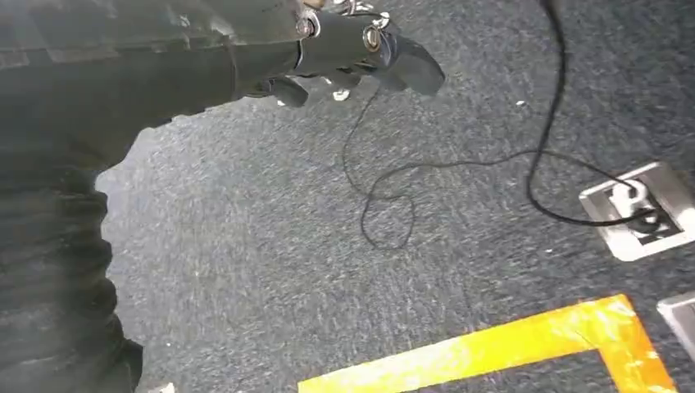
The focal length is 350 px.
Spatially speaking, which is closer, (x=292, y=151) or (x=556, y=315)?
(x=556, y=315)

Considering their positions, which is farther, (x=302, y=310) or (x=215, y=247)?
(x=215, y=247)

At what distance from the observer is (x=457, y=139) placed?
67.5 centimetres

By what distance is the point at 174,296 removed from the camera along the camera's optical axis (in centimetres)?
101.9

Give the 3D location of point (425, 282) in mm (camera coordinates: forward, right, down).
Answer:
(626, 129, 151)

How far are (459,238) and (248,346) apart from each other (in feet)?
1.798

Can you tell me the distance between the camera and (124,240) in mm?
1247

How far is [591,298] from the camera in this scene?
488mm

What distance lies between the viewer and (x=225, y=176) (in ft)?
3.427

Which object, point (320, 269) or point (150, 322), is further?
point (150, 322)

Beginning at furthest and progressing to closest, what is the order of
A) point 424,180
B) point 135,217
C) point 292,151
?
1. point 135,217
2. point 292,151
3. point 424,180

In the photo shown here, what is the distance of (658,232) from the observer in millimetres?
467

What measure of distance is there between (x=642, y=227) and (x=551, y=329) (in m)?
0.188

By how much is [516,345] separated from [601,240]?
0.647 feet

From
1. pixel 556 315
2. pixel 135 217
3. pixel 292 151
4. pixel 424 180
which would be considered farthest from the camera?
pixel 135 217

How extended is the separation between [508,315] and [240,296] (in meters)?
0.622

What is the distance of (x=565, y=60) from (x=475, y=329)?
0.487 m

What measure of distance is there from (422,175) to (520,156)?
0.589ft

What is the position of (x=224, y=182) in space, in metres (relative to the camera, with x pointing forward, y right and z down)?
(1.039, -0.383, -0.048)

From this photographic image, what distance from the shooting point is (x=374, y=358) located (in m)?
0.637

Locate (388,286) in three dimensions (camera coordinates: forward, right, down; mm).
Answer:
(663, 67, 166)

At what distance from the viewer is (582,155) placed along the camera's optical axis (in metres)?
0.549

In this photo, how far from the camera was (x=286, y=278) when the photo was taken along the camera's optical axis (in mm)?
807
